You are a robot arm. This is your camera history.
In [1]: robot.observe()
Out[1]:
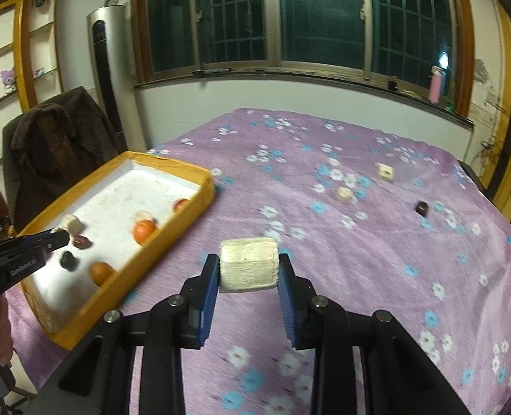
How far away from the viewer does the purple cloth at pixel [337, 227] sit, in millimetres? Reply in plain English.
About 278 mm.
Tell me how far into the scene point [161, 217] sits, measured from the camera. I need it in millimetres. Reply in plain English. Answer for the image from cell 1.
Point [161, 217] sits about 297 mm away.
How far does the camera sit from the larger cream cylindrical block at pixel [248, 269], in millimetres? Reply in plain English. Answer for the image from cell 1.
Looks like 103 mm.
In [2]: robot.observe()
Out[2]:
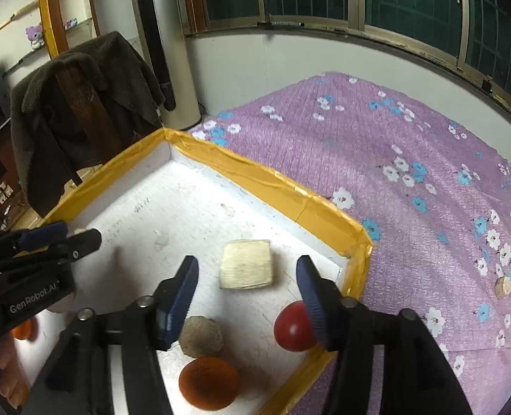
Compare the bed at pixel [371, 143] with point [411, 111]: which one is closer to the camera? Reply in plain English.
the bed at pixel [371, 143]
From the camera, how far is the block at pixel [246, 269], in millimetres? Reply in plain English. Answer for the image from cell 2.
Maybe 136 mm.
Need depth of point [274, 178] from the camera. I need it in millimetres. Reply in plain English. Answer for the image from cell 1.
Somewhere near 376 mm.
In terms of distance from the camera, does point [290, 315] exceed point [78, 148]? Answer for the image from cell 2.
No.
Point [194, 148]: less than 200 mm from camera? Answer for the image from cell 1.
No.
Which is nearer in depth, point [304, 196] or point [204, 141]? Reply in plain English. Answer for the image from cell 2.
Point [304, 196], by the look of it.
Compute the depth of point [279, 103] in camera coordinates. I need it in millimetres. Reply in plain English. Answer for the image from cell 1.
About 1301 mm.
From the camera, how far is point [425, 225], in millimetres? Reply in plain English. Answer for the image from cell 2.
About 169 mm from the camera.
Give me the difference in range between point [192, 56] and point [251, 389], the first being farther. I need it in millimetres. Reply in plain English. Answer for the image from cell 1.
Looks like 1290 mm.
